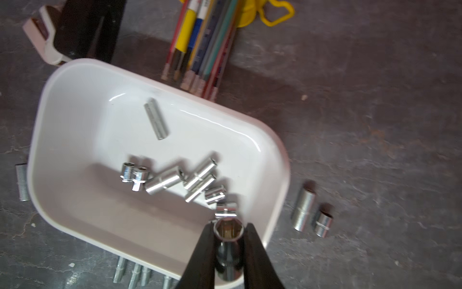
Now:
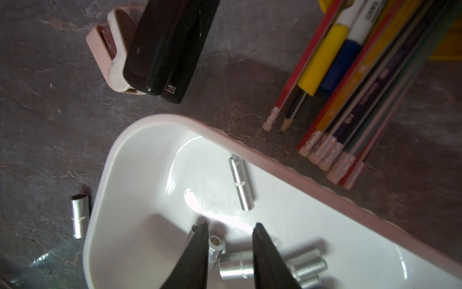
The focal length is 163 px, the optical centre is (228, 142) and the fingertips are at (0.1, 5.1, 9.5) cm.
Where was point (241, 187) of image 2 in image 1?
[154, 123]
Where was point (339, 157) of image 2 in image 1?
[198, 83]
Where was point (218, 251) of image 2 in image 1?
[143, 174]
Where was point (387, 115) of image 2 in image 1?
[218, 55]
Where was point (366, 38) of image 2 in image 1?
[205, 16]
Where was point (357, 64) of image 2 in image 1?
[200, 30]
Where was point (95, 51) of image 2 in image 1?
[31, 35]
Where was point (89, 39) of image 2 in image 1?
[25, 27]
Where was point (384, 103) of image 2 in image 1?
[214, 48]
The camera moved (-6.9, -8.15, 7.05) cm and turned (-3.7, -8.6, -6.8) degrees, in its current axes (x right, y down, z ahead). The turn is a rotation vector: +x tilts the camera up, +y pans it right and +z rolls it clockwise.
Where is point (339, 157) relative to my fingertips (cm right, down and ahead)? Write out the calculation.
Match in image 1: (198, 83)
Lens distortion: small
Corrected for the turn = (198, 83) rotated by (3.7, 8.6, 6.8) degrees = (230, 70)
Parallax in x = 230 - 339 = -109 px
Pixels from centre = 230 - 228 = 2 px
Depth = (focal length · move right - pixels from centre · move ahead) / parallax = (163 · (-6.9) - 2 · 7.05) / (-109) = (-1124.7 - 14.1) / (-109) = -1138.8 / (-109) = 10.4 cm
Right of the camera = (x - centre x) · depth / focal length = (339 - 228) · 10.4 / 163 = 7.1 cm
Down from the camera = (y - centre y) · depth / focal length = (157 - 142) · 10.4 / 163 = 1.0 cm
From the fingertips = (right, down, depth) - fingertips = (7.1, 1.0, 10.4) - (0.1, 5.1, 9.5) = (7.0, -4.1, 0.9) cm
Between the fingers? no
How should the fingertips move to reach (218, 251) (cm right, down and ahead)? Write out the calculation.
Match in image 1: (143, 174)
Lens distortion: small
Corrected for the turn = (143, 174) rotated by (3.7, 8.6, 6.8) degrees = (170, 153)
Parallax in y = 153 - 251 = -98 px
Pixels from centre = 153 - 142 = 11 px
Depth = (focal length · move down - pixels from centre · move ahead) / parallax = (163 · (-8.15) - 11 · 7.05) / (-98) = (-1328.45 - 77.55) / (-98) = -1406 / (-98) = 14.3 cm
Right of the camera ≈ -0.9 cm
Down from the camera ≈ 8.9 cm
From the fingertips = (right, down, depth) - fingertips = (-0.9, 8.9, 14.3) - (0.1, 5.1, 9.5) = (-1.0, 3.8, 4.8) cm
Between the fingers? no
